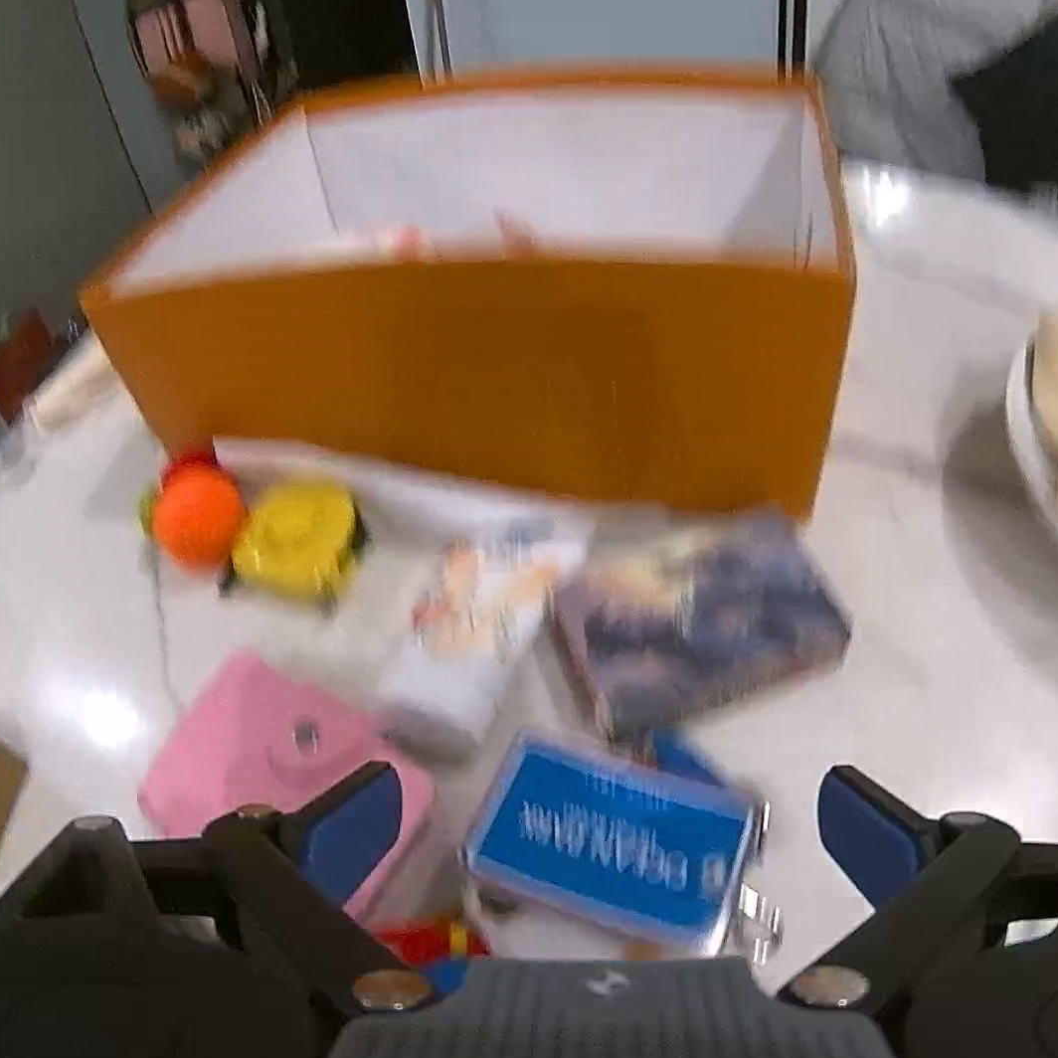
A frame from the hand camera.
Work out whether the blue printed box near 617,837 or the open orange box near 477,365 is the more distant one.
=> the open orange box
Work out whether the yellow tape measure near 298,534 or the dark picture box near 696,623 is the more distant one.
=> the yellow tape measure
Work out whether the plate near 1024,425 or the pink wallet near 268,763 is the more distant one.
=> the plate
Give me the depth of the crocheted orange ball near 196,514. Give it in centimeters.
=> 27.2 centimeters
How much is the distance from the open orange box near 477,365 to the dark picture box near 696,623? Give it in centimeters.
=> 11.2 centimeters
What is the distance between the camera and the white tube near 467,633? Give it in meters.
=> 0.239 meters
